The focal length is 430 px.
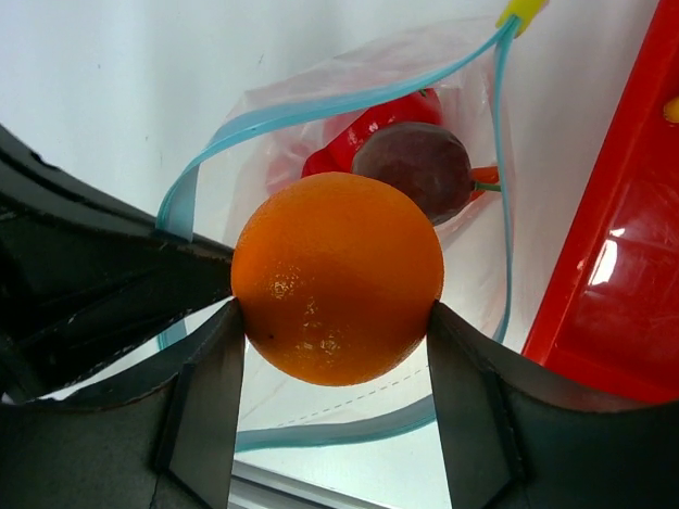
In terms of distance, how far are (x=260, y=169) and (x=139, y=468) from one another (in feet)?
1.108

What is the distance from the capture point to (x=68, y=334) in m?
0.140

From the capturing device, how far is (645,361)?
263 millimetres

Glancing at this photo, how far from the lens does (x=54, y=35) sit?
49.8 centimetres

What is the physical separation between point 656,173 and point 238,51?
337 mm

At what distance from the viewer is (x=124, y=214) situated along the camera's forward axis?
14.3 centimetres

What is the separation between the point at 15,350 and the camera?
0.410 ft

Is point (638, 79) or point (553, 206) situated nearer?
point (638, 79)

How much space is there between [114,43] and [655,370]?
1.854 feet

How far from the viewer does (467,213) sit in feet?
1.004

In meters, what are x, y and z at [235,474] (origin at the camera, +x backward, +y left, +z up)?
(-0.447, 0.111, -0.234)

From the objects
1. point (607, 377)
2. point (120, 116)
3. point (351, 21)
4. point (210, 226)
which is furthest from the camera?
point (120, 116)

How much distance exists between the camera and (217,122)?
40.1cm

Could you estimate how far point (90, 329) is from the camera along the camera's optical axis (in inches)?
5.72

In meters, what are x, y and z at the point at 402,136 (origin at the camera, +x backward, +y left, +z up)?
(-0.229, -0.034, 0.064)

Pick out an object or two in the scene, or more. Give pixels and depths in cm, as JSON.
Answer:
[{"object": "orange ball", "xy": [337, 275], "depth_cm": 12.4}]

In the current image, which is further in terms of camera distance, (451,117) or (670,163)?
(451,117)

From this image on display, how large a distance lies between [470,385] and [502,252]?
0.723 feet
